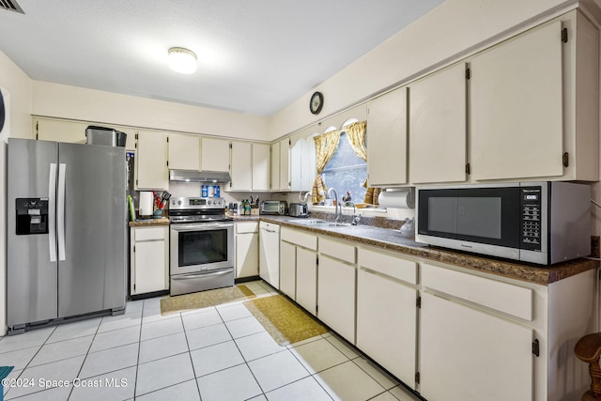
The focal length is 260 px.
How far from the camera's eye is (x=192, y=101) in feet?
12.2

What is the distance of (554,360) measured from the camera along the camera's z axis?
1.09 m

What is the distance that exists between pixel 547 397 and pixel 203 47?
3121 millimetres

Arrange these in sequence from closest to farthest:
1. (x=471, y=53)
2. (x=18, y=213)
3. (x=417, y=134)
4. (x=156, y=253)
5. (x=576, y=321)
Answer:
(x=576, y=321), (x=471, y=53), (x=417, y=134), (x=18, y=213), (x=156, y=253)

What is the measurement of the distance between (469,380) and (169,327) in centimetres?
243

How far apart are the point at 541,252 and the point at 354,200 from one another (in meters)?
2.16

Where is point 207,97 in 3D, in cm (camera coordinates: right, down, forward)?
(-125, -138, 353)

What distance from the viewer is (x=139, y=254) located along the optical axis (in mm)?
3143

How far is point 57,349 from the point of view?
2.15 meters

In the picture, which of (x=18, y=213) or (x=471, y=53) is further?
(x=18, y=213)

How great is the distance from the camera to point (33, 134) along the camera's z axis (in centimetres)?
305

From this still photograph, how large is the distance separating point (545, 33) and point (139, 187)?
161 inches

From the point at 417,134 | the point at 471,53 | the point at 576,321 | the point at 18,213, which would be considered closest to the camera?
the point at 576,321

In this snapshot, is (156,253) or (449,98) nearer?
(449,98)

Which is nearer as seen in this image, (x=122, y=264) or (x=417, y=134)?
(x=417, y=134)

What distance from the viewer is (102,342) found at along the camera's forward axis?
226 centimetres

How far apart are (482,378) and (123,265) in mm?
3149

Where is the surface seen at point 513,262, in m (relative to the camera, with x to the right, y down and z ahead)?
(0.97, 0.28, 1.21)

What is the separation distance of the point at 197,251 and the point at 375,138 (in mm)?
2581

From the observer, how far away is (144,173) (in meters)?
3.55

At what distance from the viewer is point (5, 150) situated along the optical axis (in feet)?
7.73

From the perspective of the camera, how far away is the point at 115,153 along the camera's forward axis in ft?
9.00

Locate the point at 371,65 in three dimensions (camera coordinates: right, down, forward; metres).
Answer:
(0.63, -1.20, 2.34)
